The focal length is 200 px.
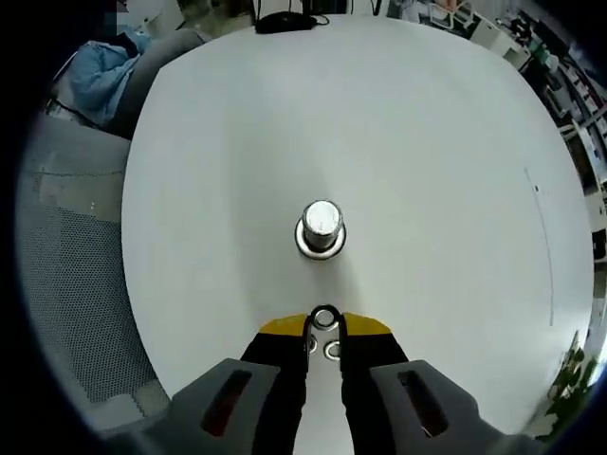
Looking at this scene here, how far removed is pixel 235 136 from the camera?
176 millimetres

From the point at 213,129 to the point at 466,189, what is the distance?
28.0cm

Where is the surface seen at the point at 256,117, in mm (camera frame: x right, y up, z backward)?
(-65, 114, -181)

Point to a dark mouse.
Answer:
(285, 19)

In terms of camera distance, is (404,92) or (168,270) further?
(404,92)

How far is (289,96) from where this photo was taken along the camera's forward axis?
18.7cm

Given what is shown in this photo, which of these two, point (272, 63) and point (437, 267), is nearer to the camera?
point (437, 267)

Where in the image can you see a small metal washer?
[324, 318]

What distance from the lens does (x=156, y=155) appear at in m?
0.173

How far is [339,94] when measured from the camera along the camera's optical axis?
189 mm

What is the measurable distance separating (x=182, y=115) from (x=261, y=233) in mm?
200

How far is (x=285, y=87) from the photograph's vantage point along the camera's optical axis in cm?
19.0

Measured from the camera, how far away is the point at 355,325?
0.089 meters

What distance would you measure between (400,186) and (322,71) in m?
0.175

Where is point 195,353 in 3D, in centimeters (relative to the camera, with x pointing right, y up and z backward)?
(-11.6, -12.1, -13.3)

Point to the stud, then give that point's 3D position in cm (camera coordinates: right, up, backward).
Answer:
(321, 228), at (0.1, -0.2, -9.4)

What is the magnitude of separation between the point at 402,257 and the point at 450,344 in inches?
4.31

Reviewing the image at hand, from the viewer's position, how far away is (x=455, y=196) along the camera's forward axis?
0.549 feet

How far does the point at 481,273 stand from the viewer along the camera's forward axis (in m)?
0.152

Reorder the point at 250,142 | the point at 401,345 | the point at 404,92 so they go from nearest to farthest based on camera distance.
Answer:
the point at 401,345 → the point at 250,142 → the point at 404,92
